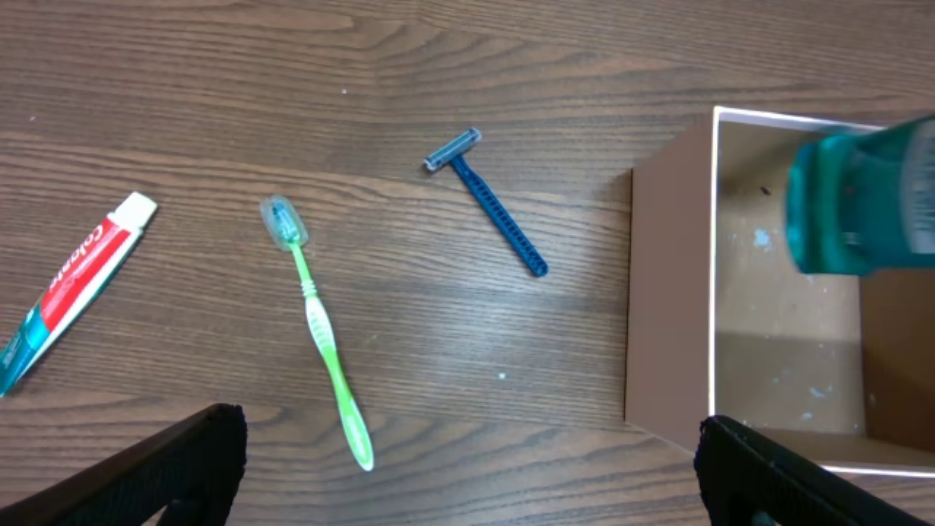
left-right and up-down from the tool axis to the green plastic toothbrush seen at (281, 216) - Left by 0.120m; down by 0.034m
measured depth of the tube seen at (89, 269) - 0.293m
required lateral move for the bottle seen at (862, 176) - Right
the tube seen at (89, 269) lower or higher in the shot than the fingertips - Higher
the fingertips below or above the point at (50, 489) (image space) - Above
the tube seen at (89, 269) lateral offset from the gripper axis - Left by 0.236m
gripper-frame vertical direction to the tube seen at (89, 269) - Down
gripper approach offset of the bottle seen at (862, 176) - 0.136m
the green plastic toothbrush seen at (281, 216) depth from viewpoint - 0.303m
